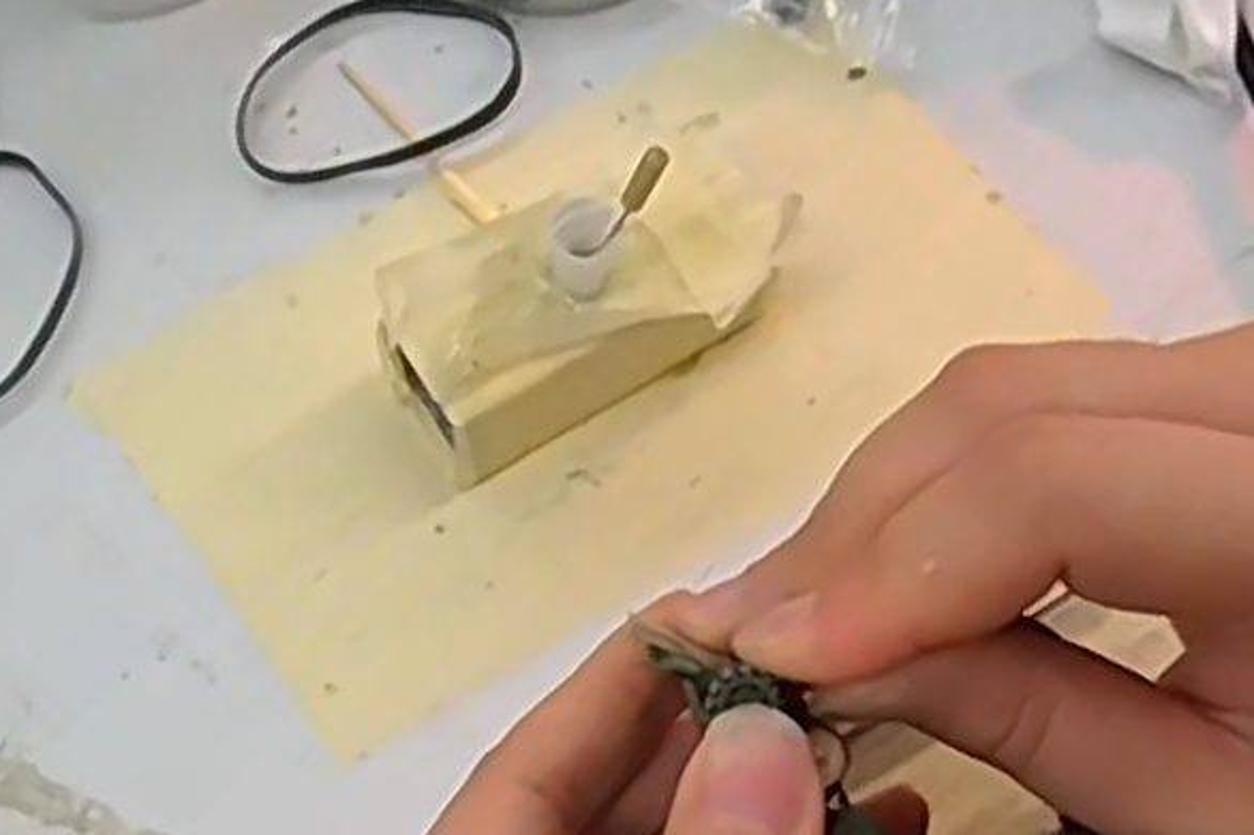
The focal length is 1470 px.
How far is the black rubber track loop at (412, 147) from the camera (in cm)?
34.8
